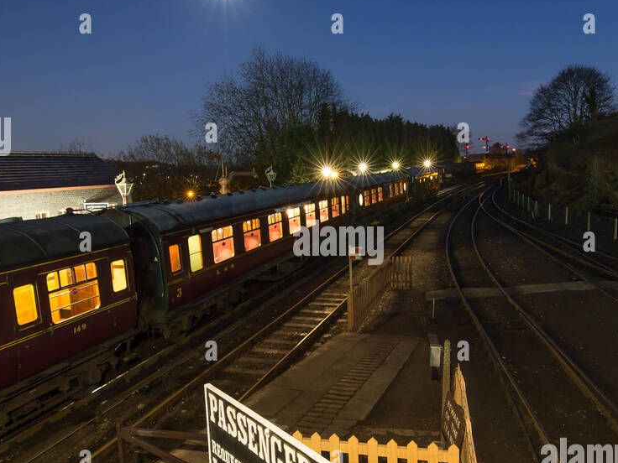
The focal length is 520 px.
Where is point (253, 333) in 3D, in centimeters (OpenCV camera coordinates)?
(-153, 287, 1432)

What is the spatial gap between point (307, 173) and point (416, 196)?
17.8 metres

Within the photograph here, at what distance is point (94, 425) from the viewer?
9.24 metres

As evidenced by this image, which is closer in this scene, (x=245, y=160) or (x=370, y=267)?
(x=370, y=267)

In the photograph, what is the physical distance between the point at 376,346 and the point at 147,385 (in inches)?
215

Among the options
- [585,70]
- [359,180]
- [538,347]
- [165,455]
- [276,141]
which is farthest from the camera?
[585,70]

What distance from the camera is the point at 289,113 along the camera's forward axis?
163ft

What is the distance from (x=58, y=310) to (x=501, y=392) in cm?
864

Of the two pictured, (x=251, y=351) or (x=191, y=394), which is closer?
(x=191, y=394)

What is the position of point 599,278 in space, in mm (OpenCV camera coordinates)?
(11082, 1779, 19007)

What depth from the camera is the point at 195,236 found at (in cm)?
1450

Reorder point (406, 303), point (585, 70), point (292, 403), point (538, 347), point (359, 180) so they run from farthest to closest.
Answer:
point (585, 70) > point (359, 180) > point (406, 303) > point (538, 347) > point (292, 403)

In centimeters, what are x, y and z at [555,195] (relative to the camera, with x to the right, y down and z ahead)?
(2363, -335, 4881)

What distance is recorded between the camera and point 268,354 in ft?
41.8

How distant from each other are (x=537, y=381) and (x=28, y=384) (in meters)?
9.64

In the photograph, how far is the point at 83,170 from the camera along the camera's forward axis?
3234 centimetres

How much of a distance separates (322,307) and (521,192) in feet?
156

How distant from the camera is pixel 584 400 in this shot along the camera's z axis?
362 inches

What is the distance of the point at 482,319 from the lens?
1472 centimetres

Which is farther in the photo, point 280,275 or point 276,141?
point 276,141

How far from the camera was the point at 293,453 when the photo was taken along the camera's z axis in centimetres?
248

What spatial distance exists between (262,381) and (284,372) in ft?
2.55

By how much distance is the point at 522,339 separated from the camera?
1283 centimetres
